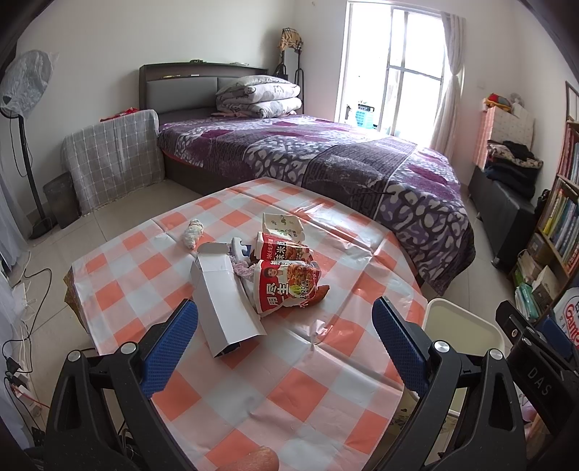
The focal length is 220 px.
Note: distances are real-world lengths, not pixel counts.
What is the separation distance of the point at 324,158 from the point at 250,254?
0.463 meters

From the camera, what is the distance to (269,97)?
5.275 ft

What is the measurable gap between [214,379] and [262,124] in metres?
1.487

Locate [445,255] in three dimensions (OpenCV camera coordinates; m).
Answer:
(0.433, 0.041, 0.487)

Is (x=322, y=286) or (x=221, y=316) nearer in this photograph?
(x=221, y=316)

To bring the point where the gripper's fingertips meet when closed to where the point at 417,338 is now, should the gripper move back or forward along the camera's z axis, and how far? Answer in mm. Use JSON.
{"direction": "back", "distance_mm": 58}

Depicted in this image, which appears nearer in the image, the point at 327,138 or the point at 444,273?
the point at 444,273

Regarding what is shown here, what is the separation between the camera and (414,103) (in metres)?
1.856

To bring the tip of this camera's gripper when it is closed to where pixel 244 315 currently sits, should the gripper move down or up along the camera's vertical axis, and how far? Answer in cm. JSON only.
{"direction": "down", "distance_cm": 5.9}

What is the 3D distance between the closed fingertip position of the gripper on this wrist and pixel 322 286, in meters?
0.234

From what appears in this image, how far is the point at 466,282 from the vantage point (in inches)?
29.85

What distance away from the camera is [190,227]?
0.431 metres

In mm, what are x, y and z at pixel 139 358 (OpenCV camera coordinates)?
(-54, 44, 61)

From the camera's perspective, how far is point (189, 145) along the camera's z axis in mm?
1028

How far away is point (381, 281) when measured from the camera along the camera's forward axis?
38.6cm

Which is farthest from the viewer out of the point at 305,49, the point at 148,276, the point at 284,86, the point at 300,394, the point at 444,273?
the point at 305,49

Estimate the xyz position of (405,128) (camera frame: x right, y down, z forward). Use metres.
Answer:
(1.392, -1.289, 2.074)

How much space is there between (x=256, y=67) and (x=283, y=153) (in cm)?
198.8

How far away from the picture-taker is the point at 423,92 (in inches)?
67.83

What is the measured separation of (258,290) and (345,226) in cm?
30.8

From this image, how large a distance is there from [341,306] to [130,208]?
1.231m

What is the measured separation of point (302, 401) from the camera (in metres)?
0.215

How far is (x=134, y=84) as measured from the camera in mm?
1140

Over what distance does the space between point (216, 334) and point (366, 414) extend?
0.211 meters

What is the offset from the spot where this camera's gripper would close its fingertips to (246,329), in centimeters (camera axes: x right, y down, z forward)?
(-4.6, 7.1, 11.7)

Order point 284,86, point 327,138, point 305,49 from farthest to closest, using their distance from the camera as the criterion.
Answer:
point 305,49 > point 284,86 > point 327,138

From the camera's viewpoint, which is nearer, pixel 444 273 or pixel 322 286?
pixel 322 286
